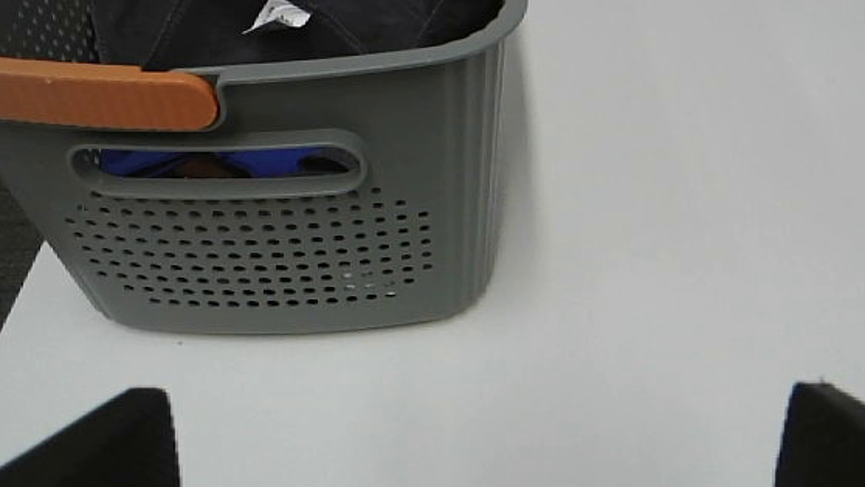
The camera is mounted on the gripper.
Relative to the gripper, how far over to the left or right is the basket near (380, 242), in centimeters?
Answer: 4.3 centimeters left
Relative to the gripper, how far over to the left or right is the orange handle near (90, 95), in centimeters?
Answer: 13.1 centimeters left
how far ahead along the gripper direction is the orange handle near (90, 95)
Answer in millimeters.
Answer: Around 166 millimeters
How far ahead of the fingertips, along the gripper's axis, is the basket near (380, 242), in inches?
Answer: Around 9.3 inches
